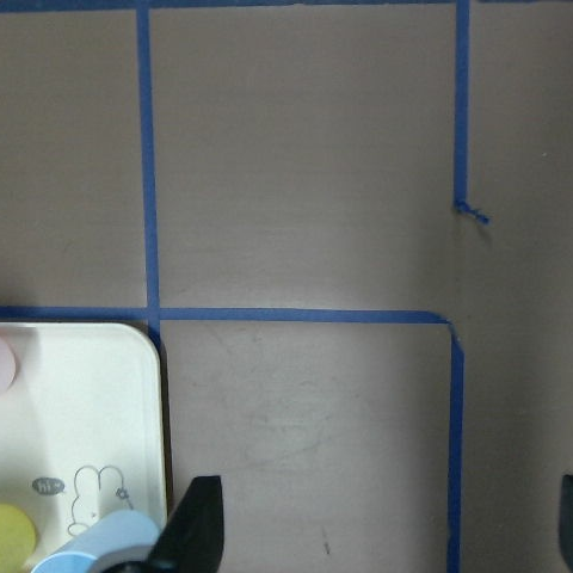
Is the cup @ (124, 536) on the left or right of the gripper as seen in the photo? left
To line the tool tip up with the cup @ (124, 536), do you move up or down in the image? down
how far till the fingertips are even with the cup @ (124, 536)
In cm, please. 23.5
